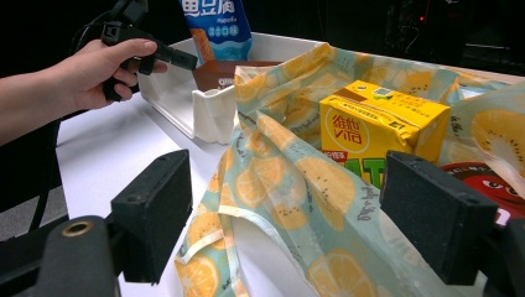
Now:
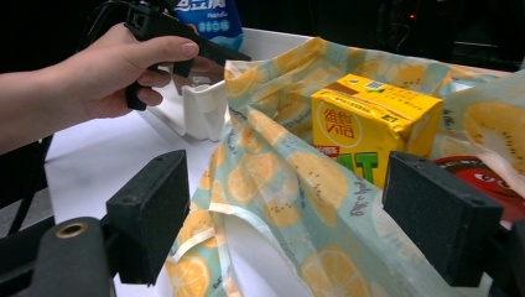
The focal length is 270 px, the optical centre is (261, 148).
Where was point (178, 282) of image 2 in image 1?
[188, 283]
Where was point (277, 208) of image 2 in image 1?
[285, 211]
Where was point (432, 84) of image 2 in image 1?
[440, 91]
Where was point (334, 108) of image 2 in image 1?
[343, 114]
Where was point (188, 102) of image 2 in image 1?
[198, 106]
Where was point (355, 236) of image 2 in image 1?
[362, 241]
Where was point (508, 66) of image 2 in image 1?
[520, 68]
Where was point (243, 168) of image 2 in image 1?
[251, 172]
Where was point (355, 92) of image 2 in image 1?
[363, 98]
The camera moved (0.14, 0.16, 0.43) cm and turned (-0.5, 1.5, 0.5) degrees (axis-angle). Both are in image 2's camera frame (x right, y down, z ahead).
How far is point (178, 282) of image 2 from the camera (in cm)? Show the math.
In image 1: (188, 283)
Lens distortion: small
With the camera's turn undone = (188, 283) rotated by (0.5, -1.5, -0.5) degrees = (182, 282)
Shift in x = 182 − 178 = 4 px, too small to triangulate
Estimated depth ≈ 19.3 cm
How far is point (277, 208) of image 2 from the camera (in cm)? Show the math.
In image 1: (285, 211)
Lens distortion: small
With the camera's turn undone = (285, 211) rotated by (0.5, -1.5, -0.5) degrees = (278, 208)
Shift in x = 278 − 277 = 1 px, too small to triangulate
Estimated depth ≈ 18.1 cm
